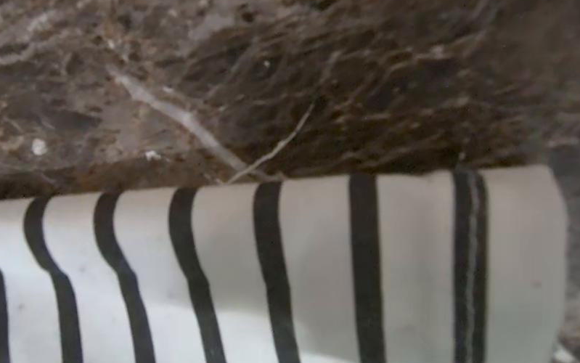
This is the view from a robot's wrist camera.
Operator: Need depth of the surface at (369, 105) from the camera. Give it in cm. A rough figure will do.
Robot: 10 centimeters
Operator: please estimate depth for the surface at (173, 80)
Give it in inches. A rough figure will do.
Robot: 4 inches
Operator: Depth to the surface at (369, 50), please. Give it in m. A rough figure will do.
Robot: 0.10 meters
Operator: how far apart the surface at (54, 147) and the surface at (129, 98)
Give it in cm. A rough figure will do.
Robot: 2 centimeters
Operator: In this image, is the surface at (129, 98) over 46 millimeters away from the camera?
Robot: yes
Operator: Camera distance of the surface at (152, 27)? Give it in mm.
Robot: 97 millimeters
